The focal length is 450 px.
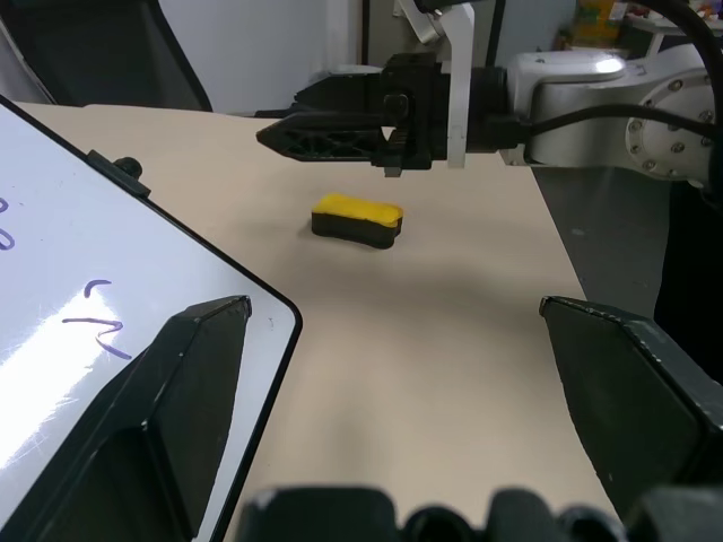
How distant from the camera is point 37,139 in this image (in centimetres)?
18.0

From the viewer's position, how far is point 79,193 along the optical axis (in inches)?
7.22

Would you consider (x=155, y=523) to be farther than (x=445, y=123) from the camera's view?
No

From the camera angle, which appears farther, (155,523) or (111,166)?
(111,166)

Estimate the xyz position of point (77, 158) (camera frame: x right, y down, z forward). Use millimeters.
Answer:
(-122, -49, 190)

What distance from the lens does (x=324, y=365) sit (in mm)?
266

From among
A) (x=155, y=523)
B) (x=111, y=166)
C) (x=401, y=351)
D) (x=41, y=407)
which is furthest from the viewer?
(x=401, y=351)

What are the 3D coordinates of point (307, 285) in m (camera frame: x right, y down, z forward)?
(-0.040, 0.009, 0.332)

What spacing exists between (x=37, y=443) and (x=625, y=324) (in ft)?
0.512

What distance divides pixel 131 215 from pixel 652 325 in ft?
0.649

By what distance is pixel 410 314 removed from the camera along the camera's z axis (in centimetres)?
30.6

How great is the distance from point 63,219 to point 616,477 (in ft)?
0.641

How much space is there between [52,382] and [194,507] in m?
0.104

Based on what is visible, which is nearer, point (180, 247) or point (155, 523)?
point (155, 523)

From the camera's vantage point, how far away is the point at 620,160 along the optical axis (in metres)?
0.240

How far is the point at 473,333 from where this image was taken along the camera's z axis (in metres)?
0.293

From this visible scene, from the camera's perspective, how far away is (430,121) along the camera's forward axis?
0.238 metres

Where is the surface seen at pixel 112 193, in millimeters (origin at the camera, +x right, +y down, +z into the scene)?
(-110, -35, 195)

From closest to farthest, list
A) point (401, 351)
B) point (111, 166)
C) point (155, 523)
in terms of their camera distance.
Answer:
1. point (155, 523)
2. point (111, 166)
3. point (401, 351)

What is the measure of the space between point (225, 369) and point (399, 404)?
17.7 cm

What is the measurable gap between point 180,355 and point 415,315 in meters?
0.247

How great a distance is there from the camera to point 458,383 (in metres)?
0.260

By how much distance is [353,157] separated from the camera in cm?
25.4
